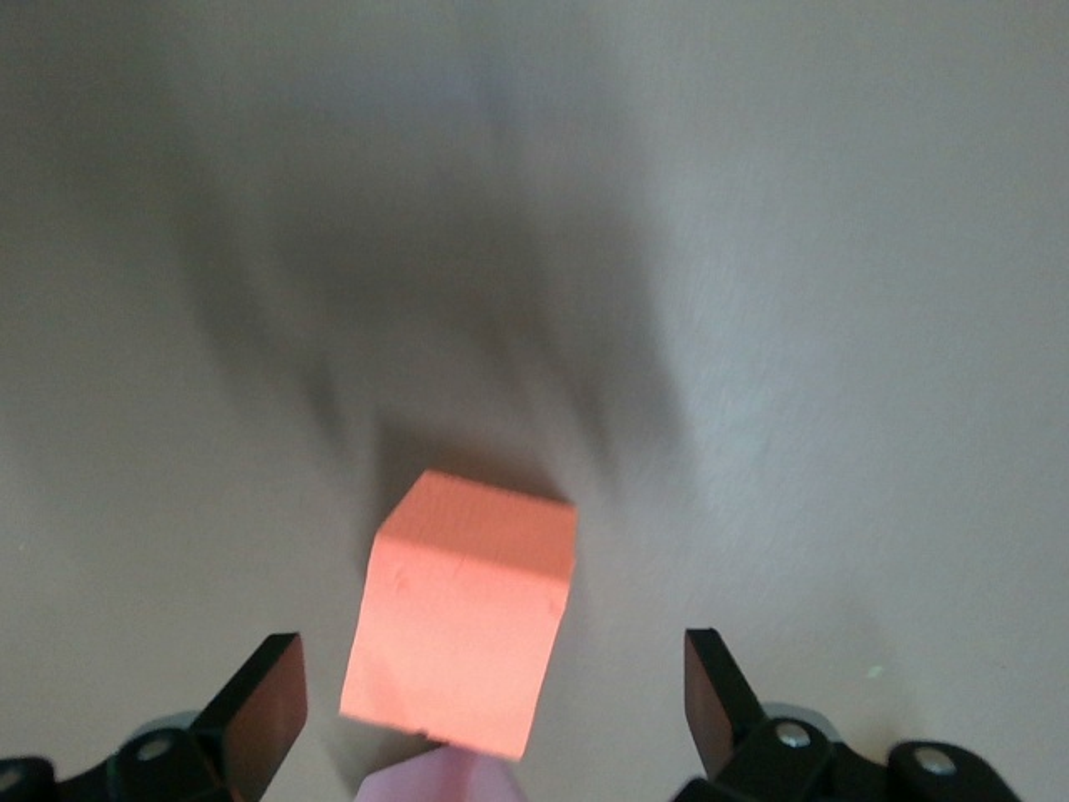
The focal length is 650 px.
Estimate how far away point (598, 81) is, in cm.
20.3
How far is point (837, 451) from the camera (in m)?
0.222
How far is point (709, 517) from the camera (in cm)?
23.1
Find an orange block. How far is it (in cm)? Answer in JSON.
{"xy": [473, 560], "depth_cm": 18.4}
